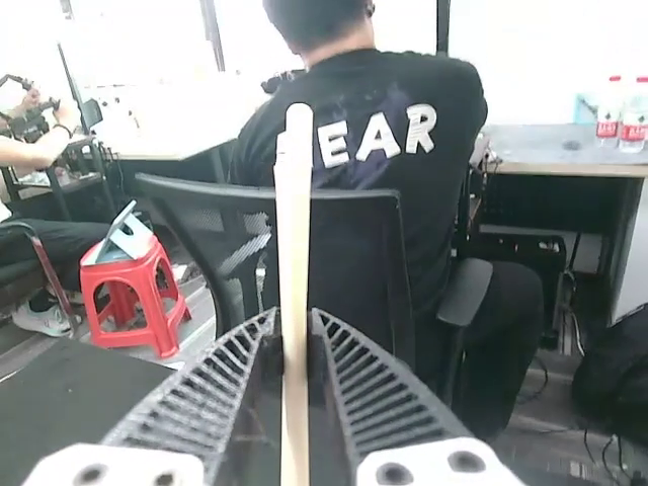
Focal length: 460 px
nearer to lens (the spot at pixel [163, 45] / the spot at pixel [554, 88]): spot at pixel [554, 88]
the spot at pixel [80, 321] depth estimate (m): 1.7
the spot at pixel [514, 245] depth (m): 1.5
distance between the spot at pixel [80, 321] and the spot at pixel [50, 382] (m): 1.2
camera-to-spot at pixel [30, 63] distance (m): 1.9
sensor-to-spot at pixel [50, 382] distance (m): 0.6
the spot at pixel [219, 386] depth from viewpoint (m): 0.1
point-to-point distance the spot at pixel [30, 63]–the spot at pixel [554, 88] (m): 2.0
